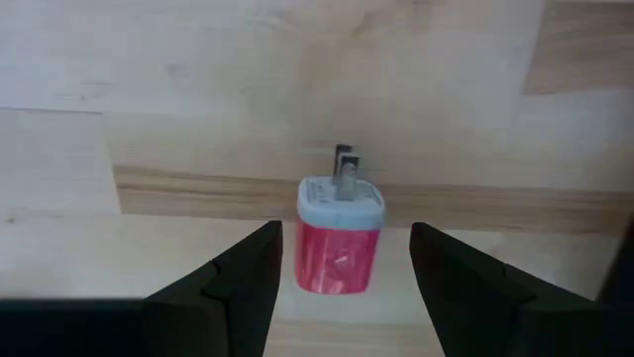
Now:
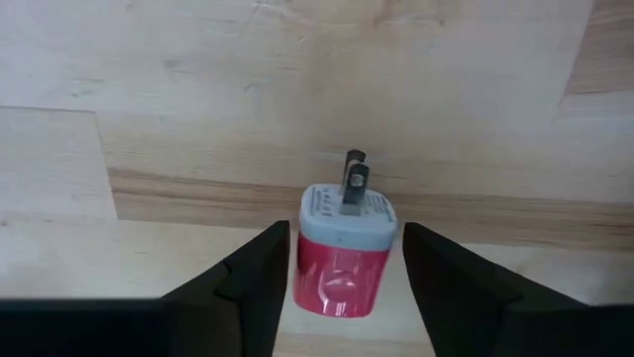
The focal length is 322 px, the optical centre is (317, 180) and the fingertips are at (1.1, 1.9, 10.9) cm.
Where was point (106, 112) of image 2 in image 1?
[112, 113]
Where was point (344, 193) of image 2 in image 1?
[337, 183]
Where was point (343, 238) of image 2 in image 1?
[338, 221]
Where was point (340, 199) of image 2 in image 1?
[333, 188]
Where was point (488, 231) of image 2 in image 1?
[464, 217]
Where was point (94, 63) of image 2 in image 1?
[101, 68]
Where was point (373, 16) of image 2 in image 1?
[355, 26]
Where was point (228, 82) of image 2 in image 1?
[225, 86]
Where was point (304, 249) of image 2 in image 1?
[304, 233]
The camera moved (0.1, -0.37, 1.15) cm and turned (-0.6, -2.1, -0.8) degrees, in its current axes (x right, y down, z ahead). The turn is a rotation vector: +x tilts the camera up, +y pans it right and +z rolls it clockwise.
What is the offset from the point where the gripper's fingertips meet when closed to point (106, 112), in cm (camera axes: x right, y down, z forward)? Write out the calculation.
In image 1: (112, 113)
Lens distortion: small
Without the rotation = (112, 113) rotated by (0.6, 2.1, 0.8) degrees = (129, 108)
Shift in x = 129 - 106 = 23 px
Pixels from centre = 129 - 317 = -188 px
Depth = (focal length × move right - pixels from centre × move ahead) / shift = (322 × 0.1 - (-188) × 1.15) / 23 = (32.2 - (-216.2)) / 23 = 248.4 / 23 = 10.8 cm
Right of the camera = (x - centre x) × depth / focal length = (106 - 317) × 10.8 / 322 = -7.1 cm
Down from the camera = (y - centre y) × depth / focal length = (112 - 180) × 10.8 / 322 = -2.3 cm
Offset = (right, down, depth) - fingertips = (-7.1, -2.3, 10.8) - (1.1, 1.9, 10.9) = (-8.2, -4.2, -0.1) cm
Between the fingers? no
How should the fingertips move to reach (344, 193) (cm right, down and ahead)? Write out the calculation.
In image 1: (337, 183)
Lens distortion: small
Without the rotation = (337, 183) rotated by (0.6, 2.1, 0.8) degrees = (349, 180)
Shift in y = 180 - 193 = -13 px
Pixels from centre = 180 - 180 = 0 px
Depth = (focal length × move down - pixels from centre × move ahead) / shift = (322 × (-0.37) - 0 × 1.15) / (-13) = (-119.14 - 0) / (-13) = -119.14 / (-13) = 9.2 cm
Right of the camera = (x - centre x) × depth / focal length = (344 - 317) × 9.2 / 322 = 0.8 cm
Down from the camera = (y - centre y) × depth / focal length = (193 - 180) × 9.2 / 322 = 0.4 cm
Offset = (right, down, depth) - fingertips = (0.8, 0.4, 9.2) - (1.1, 1.9, 10.9) = (-0.3, -1.5, -1.7) cm
Between the fingers? no
